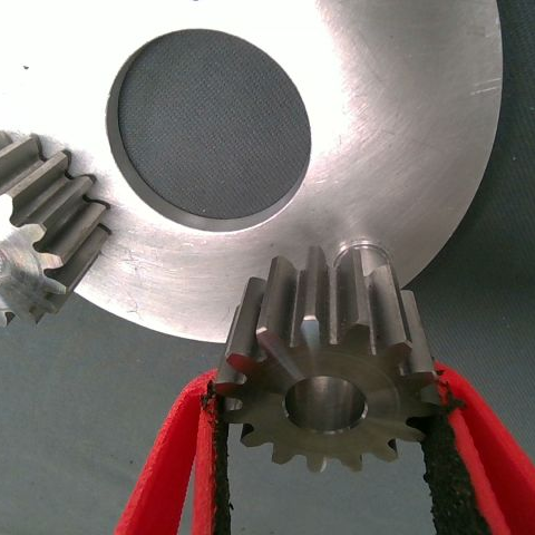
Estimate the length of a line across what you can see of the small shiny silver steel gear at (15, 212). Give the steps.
Real size ≈ 4.1 cm
Edges: (15, 140), (15, 314)
Size in pixels = 314 - 140 = 174 px
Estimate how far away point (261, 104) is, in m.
0.103
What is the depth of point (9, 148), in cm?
9.5
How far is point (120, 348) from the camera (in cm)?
15.7
